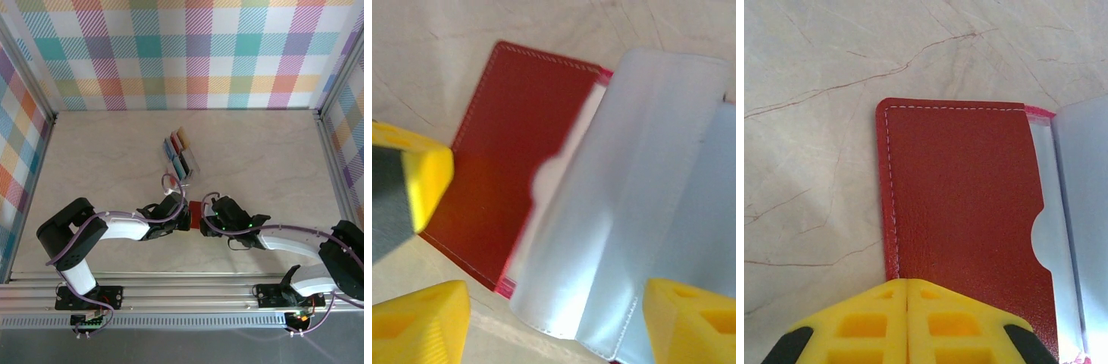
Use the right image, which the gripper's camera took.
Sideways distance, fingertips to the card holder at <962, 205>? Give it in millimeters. 19 mm to the right
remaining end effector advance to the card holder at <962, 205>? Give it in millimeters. 21 mm
